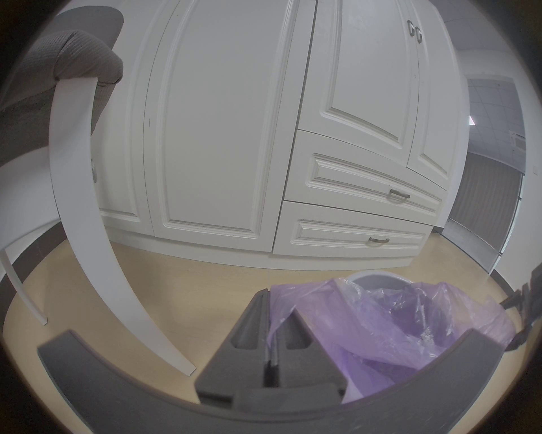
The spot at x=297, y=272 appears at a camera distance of 50.8 centimeters.
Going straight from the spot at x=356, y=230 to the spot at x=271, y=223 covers 29.1 centimeters.
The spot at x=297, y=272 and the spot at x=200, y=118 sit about 55.8 centimeters from each other.
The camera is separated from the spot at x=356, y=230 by 45.3 centimeters.
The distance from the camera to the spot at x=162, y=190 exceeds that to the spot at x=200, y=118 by 6.7 centimeters.
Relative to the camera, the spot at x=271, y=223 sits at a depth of 41.8 centimeters.
